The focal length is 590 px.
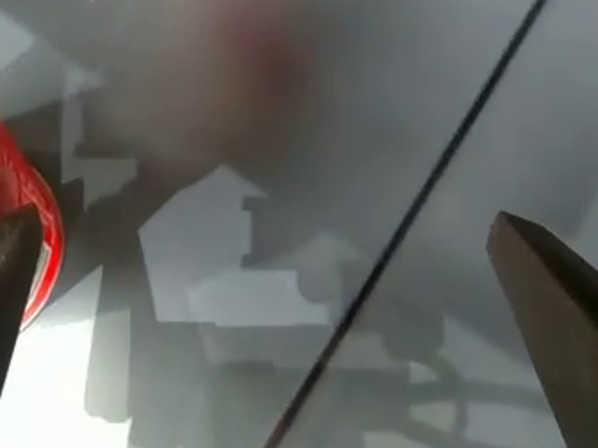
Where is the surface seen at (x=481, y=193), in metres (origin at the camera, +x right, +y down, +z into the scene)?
(0.060, -0.010, 0.204)

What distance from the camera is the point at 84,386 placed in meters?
0.160

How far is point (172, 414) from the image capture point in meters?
0.162

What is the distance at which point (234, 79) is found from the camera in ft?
0.649

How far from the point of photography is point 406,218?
0.643 feet

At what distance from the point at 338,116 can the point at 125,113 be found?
71mm

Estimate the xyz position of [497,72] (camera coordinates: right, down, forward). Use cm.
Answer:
(6.9, -5.3, 21.8)

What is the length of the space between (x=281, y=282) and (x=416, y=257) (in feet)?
0.147

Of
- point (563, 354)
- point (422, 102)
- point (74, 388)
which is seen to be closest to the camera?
point (563, 354)

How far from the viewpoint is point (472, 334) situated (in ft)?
0.619

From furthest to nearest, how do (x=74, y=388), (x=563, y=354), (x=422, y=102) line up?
(x=422, y=102)
(x=74, y=388)
(x=563, y=354)

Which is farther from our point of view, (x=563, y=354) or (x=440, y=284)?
(x=440, y=284)

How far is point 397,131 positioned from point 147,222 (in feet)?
0.293

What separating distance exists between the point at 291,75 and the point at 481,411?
0.123m

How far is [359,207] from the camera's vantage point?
19.4cm

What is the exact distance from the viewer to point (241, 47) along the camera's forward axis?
0.662 ft

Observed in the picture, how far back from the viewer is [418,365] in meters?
0.182

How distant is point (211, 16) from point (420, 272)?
0.365 ft

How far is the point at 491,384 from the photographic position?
18.5 cm

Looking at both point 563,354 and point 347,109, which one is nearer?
point 563,354

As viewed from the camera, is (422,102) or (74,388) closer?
(74,388)

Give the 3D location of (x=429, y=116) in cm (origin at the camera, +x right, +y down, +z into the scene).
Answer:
(4.4, -3.6, 20.8)

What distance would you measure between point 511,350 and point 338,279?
5.8 cm
